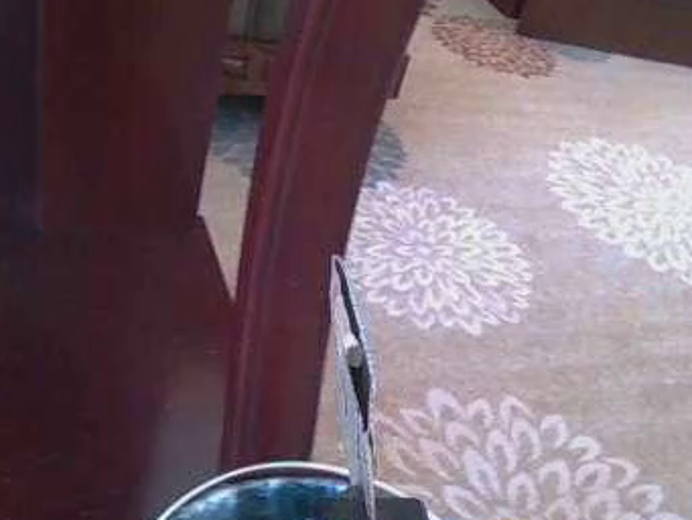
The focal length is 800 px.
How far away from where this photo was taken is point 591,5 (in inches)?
75.57

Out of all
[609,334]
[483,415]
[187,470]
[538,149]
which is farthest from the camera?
[538,149]

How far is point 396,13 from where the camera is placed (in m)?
0.432

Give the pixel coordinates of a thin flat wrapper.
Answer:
[354, 368]

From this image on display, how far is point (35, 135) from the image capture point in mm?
791

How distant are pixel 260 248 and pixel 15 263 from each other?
40.0 centimetres

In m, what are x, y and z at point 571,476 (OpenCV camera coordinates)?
(0.253, 0.244, 0.882)

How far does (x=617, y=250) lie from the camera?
1.279 metres

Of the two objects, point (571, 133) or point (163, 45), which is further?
point (571, 133)

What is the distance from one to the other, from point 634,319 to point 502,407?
0.321 m

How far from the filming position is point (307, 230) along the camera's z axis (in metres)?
0.519

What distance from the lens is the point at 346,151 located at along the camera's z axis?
48.9 centimetres

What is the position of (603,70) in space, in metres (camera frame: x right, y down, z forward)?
(0.594, -0.435, 1.888)

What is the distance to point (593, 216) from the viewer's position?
1.345 m

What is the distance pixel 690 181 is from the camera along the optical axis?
1542 mm

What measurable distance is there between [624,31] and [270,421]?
1.673m

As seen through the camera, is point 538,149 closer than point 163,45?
No

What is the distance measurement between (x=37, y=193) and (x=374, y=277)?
0.440 m
